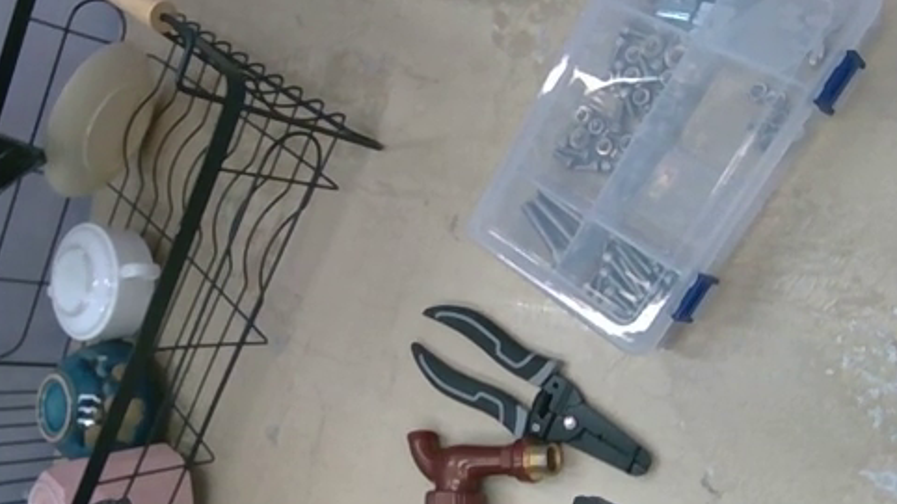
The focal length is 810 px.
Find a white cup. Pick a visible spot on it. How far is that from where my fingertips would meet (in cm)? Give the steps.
Where the fingertips would meet: pixel (345, 503), depth: about 14.6 cm
White cup: pixel (105, 270), depth: about 70.9 cm
Ahead = object depth - fingertip depth = 70.9 - 14.6 = 56.3 cm
Right of the fingertips: about -22.0 cm
Down from the fingertips: about -6.5 cm
Straight-line distance = sqrt(ahead^2 + right^2 + down^2) = sqrt(56.3^2 + (-22.0)^2 + (-6.5)^2) = 60.8 cm
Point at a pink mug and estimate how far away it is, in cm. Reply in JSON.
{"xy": [160, 497], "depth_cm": 66.5}
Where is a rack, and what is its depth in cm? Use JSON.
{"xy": [188, 214], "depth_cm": 50.7}
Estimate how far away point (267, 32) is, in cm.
68.8
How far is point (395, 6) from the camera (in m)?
0.59
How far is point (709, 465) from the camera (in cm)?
42.8
